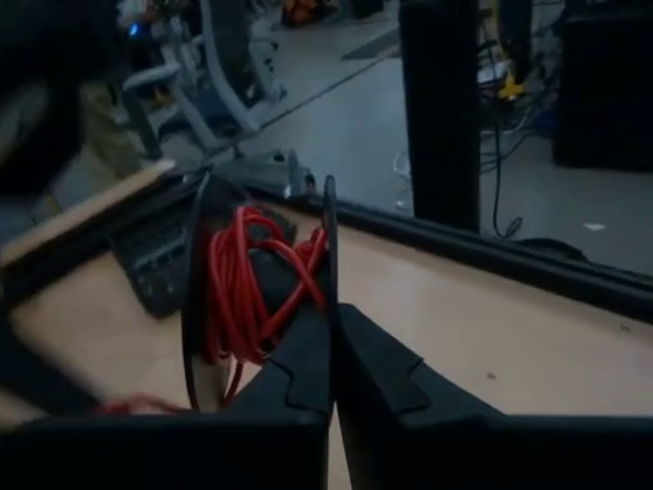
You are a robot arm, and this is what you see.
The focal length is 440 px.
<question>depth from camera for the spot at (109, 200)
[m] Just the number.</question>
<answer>0.594</answer>
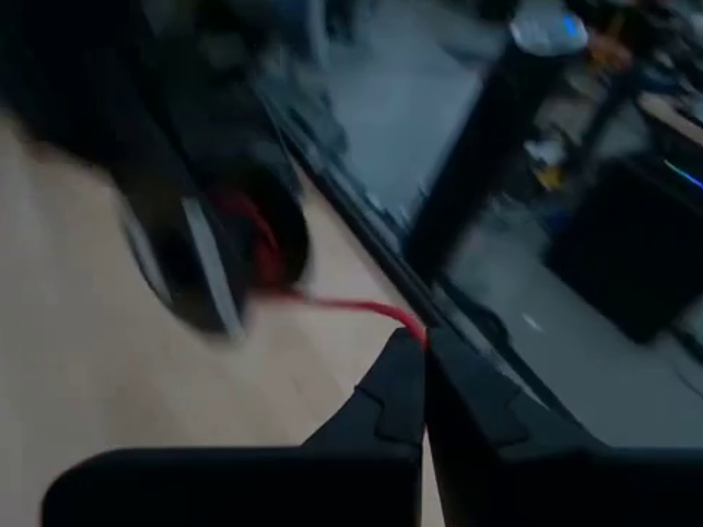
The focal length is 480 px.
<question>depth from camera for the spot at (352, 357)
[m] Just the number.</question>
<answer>0.440</answer>
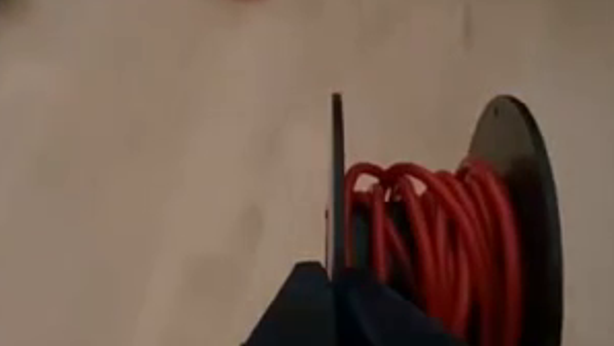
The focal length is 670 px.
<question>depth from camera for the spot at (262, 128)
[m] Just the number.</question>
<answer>0.357</answer>
